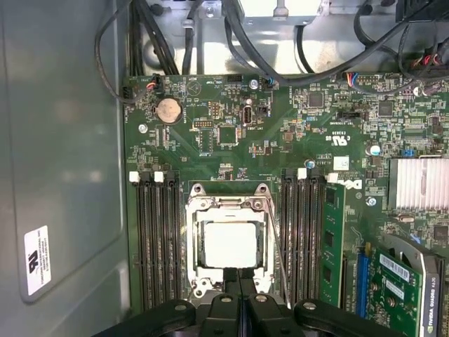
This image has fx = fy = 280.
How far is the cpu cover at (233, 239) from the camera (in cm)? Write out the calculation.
Real span ~ 8.0 cm
Edge pixels: (186, 241), (278, 239)
Span in the image = sqrt((278 - 186)**2 + (241 - 239)**2) = 92 px
Distance from the camera = focal length * real span / span in the image = 280 * 8.0 / 92 = 24.3 cm
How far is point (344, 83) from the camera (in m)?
0.230
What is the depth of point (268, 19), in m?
0.154
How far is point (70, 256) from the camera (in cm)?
16.3
